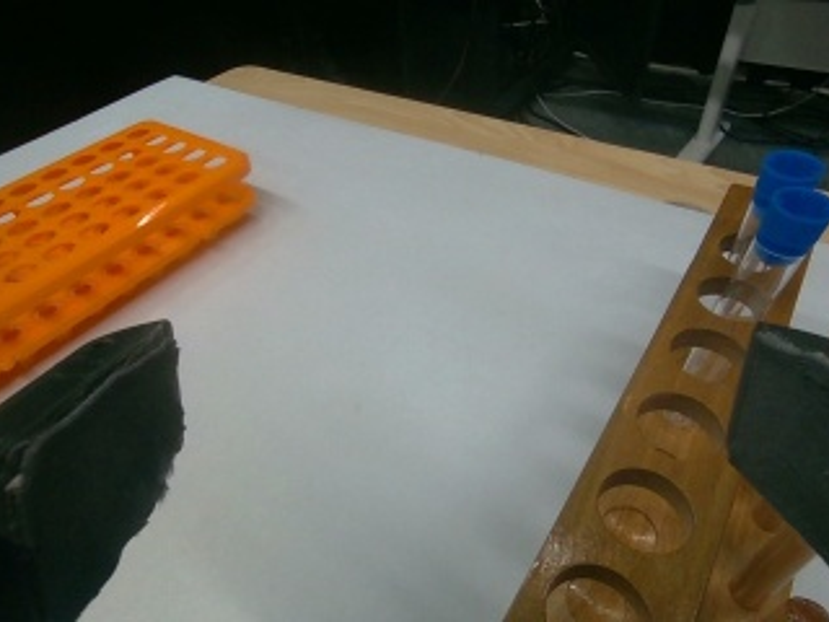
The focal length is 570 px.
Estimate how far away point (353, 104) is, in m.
0.584
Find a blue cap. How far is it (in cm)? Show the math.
Position in the image: (801, 213)
Edge pixels: (769, 208), (815, 242)
Apparent size = sqrt((815 - 769)^2 + (242 - 208)^2) = 57 px
Actual size: about 1.6 cm
Distance from the camera = focal length * actual size / apparent size = 570 * 1.6 / 57 = 16.0 cm
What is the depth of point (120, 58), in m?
1.156
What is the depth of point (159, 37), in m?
1.236
